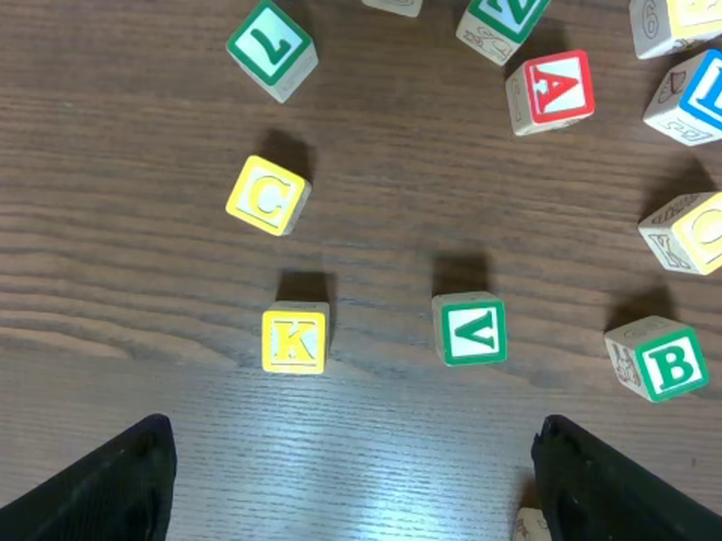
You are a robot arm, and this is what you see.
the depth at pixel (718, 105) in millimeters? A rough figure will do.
224 mm
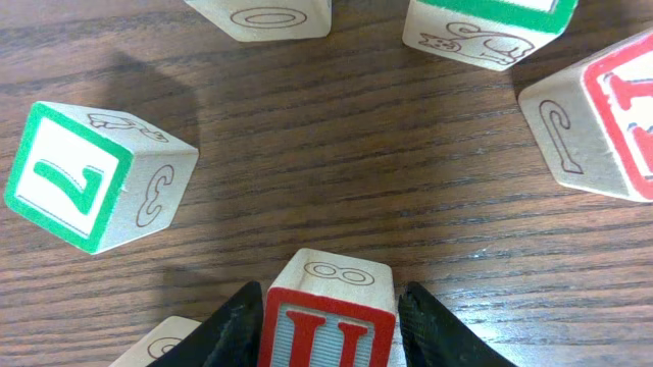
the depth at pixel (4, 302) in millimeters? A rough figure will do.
126 mm
